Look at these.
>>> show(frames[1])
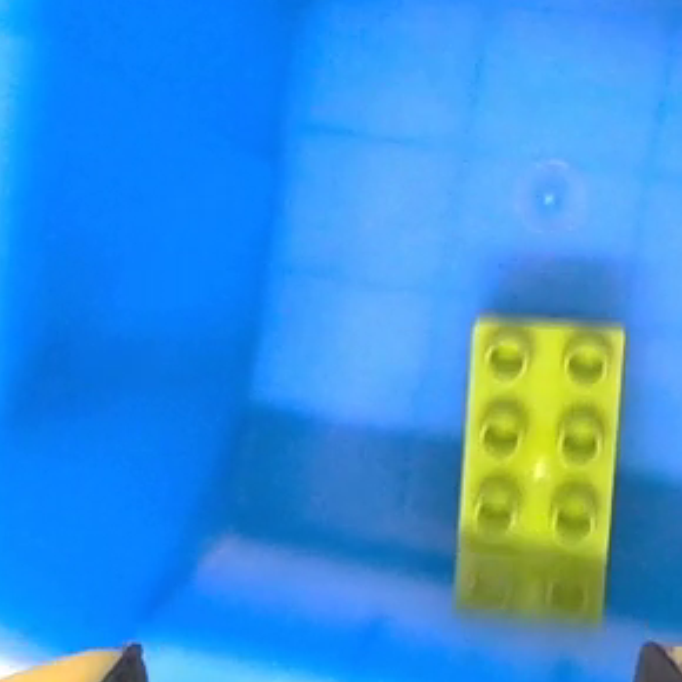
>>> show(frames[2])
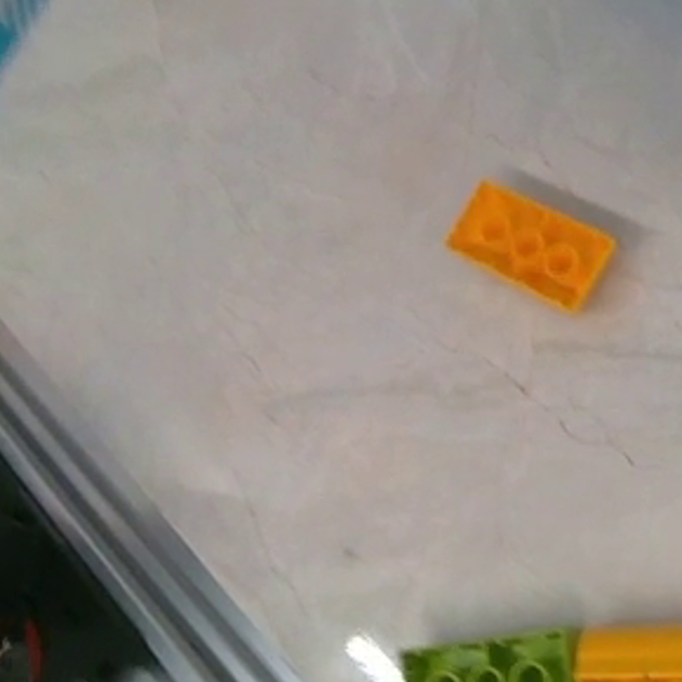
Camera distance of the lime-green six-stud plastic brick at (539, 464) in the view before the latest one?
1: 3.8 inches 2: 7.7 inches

2

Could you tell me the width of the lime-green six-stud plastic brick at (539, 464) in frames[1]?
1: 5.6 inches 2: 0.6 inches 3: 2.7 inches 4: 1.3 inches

4

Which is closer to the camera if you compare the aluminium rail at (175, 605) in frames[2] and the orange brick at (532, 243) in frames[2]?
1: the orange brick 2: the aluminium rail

1

